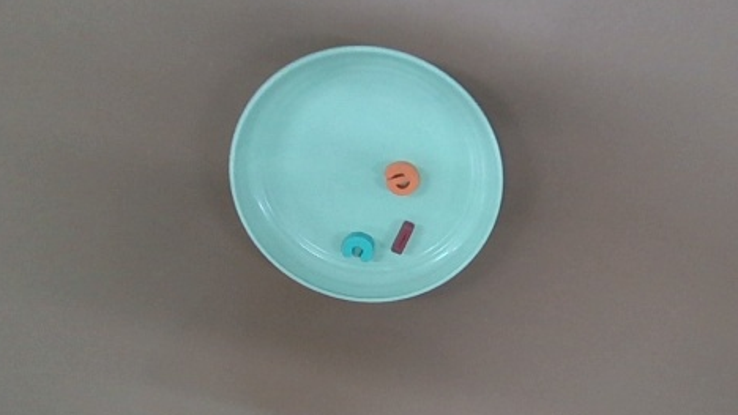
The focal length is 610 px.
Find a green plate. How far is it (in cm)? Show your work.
Position in the image: (346, 111)
Opposite edges: (231, 174), (502, 174)
Apparent size = 502 - 231 = 271 px
True size ≈ 19.6 cm
Distance = focal length · true size / apparent size = 610 · 19.6 / 271 = 44.1 cm
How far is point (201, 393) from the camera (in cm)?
55.5
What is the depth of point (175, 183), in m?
0.474
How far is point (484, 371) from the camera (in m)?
0.537
